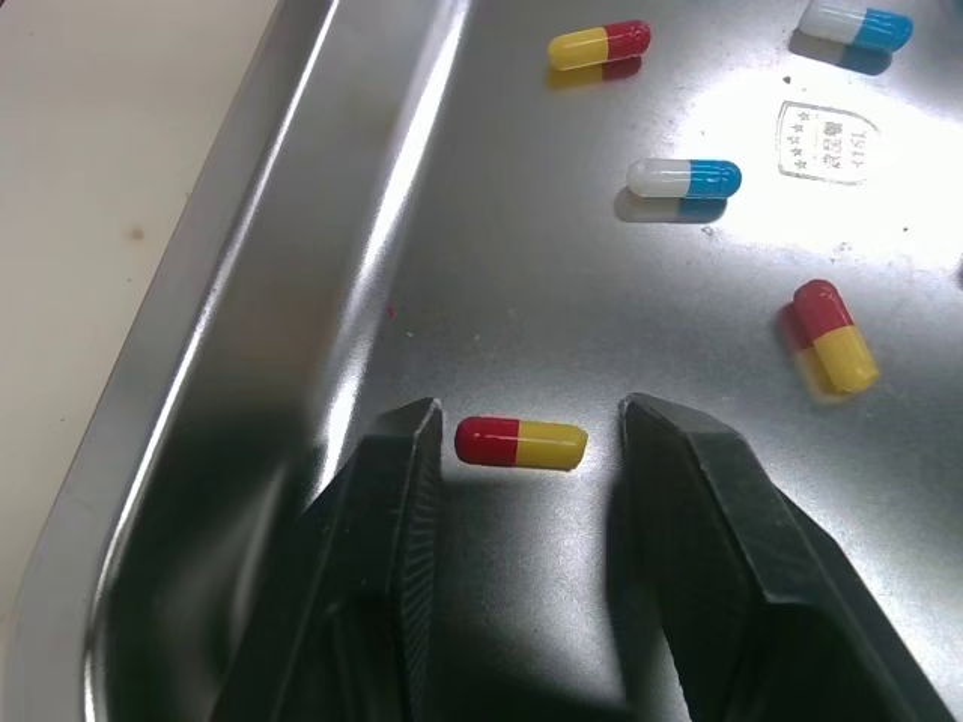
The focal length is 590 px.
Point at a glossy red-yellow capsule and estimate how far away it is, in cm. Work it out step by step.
Pixel: (486, 439)
Edge pixels: (455, 439), (584, 447)
Size in pixels = √((584 − 455)² + (447 − 439)²) = 129 px
Physical size ≈ 2.1 cm
Depth = focal length × physical size / size in pixels = 590 × 2.1 / 129 = 9.6 cm
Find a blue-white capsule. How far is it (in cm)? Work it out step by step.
Pixel: (653, 176)
Edge pixels: (628, 176), (740, 180)
Size in pixels = √((740 − 628)² + (180 − 176)²) = 112 px
Physical size ≈ 2.2 cm
Depth = focal length × physical size / size in pixels = 590 × 2.2 / 112 = 11.6 cm
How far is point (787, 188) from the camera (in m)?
0.118
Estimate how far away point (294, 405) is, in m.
0.100
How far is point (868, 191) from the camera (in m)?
0.118
